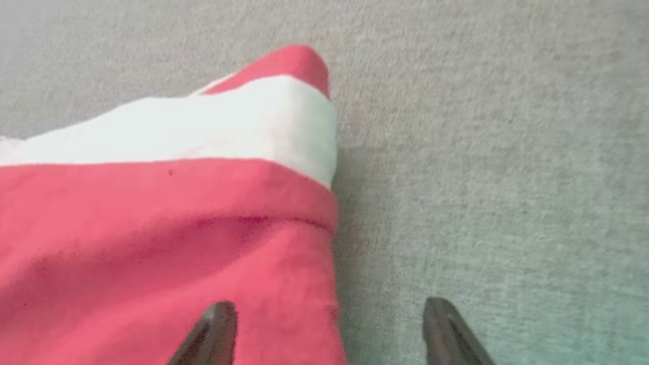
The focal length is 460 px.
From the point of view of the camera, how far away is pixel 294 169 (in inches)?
4.81

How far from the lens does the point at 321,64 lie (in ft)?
0.477

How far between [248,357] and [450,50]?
118mm

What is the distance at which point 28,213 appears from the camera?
13.9 cm

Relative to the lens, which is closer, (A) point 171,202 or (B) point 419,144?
(A) point 171,202

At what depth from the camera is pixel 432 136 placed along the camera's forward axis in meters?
0.149

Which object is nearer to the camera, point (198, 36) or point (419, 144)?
point (419, 144)

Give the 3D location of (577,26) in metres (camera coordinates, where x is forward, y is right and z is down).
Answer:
(0.146, 0.074, -0.045)

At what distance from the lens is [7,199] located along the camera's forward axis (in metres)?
0.146

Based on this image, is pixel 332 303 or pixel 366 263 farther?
pixel 366 263

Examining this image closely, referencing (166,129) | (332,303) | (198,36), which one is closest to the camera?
(332,303)

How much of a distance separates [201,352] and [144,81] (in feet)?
0.612

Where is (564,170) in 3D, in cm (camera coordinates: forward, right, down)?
(12.6, 6.4, -0.3)

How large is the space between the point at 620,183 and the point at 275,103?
9.0 cm

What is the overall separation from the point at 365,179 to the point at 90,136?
8.6cm

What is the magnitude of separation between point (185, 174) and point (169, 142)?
13 millimetres

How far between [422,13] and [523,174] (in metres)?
0.075

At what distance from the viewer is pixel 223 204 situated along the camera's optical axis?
4.60 inches

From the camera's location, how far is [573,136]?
0.423 ft

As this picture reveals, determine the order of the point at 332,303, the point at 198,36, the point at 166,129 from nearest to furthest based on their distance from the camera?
1. the point at 332,303
2. the point at 166,129
3. the point at 198,36

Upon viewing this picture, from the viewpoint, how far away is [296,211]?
11.8 centimetres

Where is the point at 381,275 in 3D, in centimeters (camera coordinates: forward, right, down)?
(13.4, 1.7, 2.7)

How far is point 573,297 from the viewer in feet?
0.359
